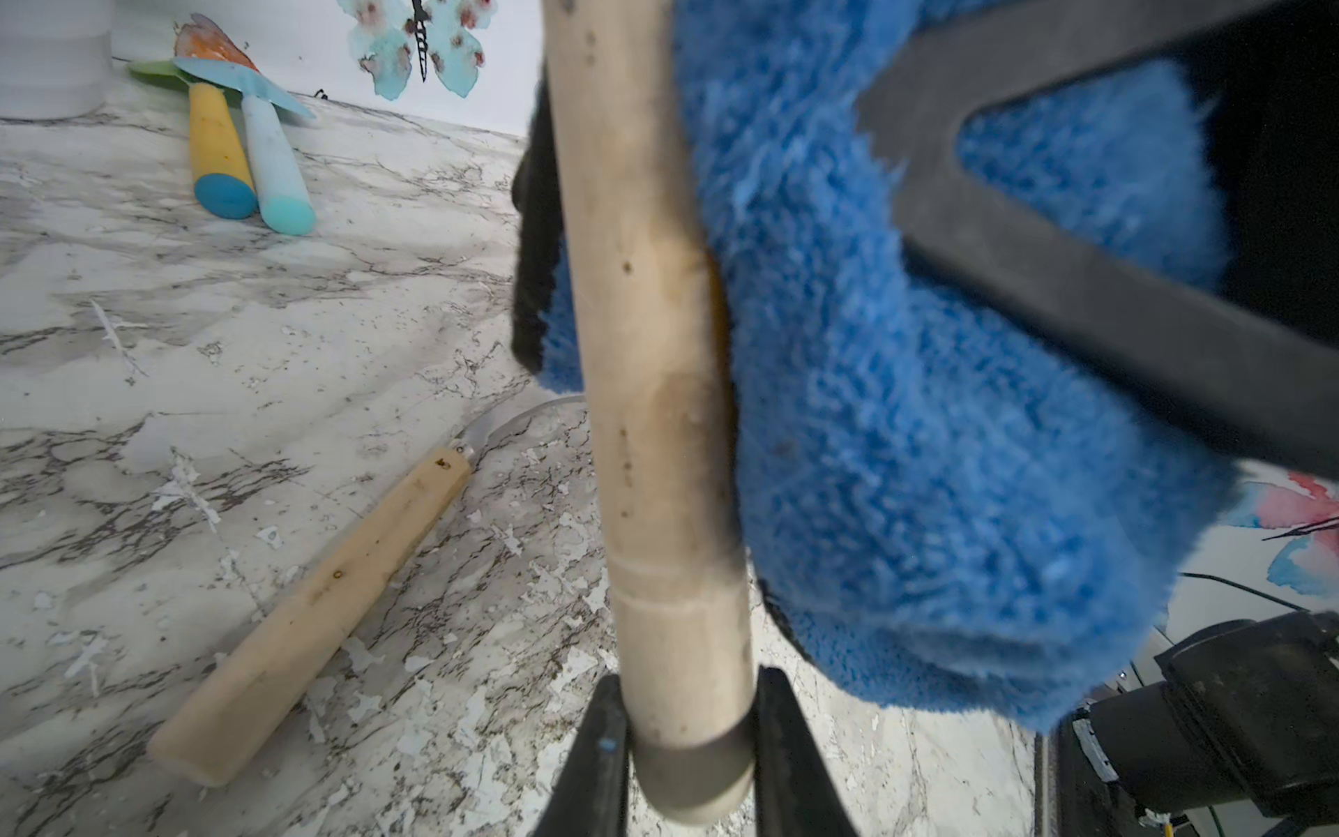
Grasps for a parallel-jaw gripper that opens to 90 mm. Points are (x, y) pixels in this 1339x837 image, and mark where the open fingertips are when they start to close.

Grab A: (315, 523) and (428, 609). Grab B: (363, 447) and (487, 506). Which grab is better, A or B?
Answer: A

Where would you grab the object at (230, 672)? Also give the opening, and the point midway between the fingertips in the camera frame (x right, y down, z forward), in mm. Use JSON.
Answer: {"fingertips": [[303, 555], [409, 612]], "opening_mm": 44, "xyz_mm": [-123, 57, 181]}

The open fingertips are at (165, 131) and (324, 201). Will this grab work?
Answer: Yes

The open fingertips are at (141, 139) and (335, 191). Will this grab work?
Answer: Yes

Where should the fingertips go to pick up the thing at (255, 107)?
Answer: [[164, 126], [306, 162]]

